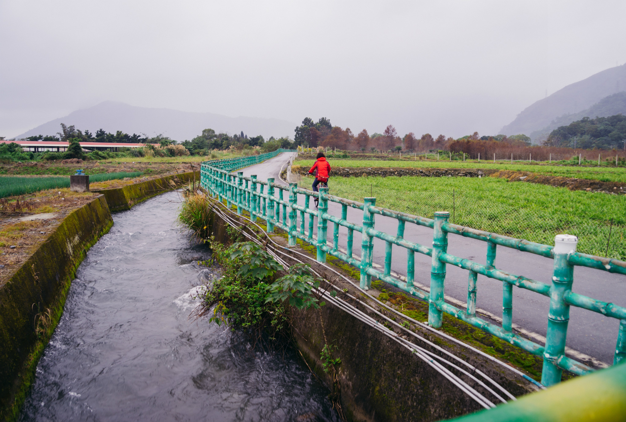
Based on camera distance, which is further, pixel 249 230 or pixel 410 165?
pixel 410 165

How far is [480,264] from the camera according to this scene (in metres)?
2.97

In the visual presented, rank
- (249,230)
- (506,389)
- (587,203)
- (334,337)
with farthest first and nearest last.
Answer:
(587,203) > (249,230) > (334,337) > (506,389)

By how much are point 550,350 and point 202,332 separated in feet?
16.5

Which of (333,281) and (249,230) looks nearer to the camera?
(333,281)

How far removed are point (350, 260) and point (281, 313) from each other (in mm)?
1301

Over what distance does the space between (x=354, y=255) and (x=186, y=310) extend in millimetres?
3148

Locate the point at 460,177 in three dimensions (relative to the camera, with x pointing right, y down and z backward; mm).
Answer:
(9620, -2169, -25891)

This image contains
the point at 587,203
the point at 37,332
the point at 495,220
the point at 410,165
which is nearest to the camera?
the point at 37,332

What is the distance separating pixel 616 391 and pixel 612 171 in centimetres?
3515

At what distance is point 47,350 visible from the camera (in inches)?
220

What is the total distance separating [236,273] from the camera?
6051 millimetres

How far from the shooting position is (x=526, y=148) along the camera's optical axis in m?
60.4

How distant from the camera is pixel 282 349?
5.56 m

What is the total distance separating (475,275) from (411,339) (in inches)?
32.1

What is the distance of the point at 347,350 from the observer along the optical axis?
4.21 m

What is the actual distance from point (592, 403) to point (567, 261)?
2.29 m

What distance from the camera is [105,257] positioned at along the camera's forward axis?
9.86 metres

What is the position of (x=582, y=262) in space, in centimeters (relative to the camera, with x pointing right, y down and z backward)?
(158, 30, -233)

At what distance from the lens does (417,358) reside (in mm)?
3311

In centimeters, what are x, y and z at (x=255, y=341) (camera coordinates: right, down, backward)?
(-81, 183, -557)

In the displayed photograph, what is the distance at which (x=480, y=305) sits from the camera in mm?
4668
